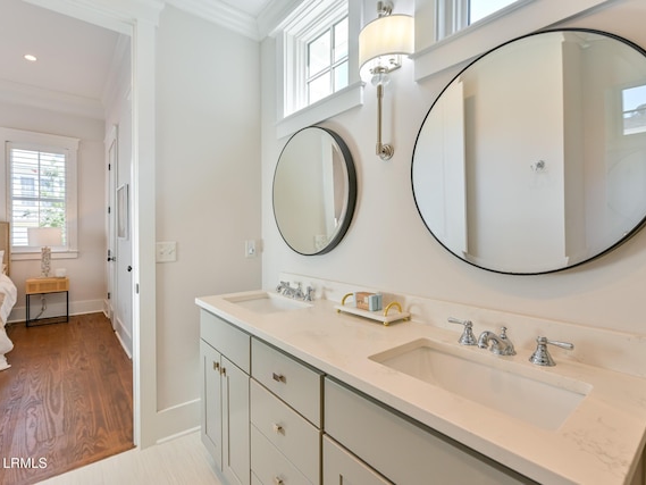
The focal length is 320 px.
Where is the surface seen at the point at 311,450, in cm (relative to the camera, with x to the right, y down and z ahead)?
(-3, 62, 97)

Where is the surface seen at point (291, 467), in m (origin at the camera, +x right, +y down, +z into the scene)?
(-0.10, 0.74, 1.06)

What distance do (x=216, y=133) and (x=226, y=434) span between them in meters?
1.74

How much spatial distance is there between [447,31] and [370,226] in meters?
0.83

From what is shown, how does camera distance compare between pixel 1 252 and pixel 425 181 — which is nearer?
pixel 425 181

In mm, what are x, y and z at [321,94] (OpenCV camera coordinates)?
(-7, -910, 2000)

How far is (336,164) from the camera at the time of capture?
65.8 inches

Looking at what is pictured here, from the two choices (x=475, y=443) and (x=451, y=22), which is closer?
(x=475, y=443)

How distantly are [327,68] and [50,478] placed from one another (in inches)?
104

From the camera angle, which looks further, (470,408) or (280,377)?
(280,377)

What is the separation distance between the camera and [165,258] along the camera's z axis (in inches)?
75.9

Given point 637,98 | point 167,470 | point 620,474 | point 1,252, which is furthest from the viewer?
point 1,252

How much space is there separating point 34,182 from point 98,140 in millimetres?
994

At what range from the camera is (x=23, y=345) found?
135 inches

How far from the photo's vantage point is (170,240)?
195cm

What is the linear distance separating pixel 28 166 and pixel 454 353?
562 cm

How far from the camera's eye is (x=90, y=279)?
4736mm

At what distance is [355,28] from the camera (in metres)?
1.58

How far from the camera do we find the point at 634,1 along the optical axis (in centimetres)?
83

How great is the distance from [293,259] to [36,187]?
4.47m

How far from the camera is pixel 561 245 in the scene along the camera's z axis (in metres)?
0.92

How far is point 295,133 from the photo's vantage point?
1.97 metres

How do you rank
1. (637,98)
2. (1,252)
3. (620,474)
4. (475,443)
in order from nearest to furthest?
(620,474) → (475,443) → (637,98) → (1,252)
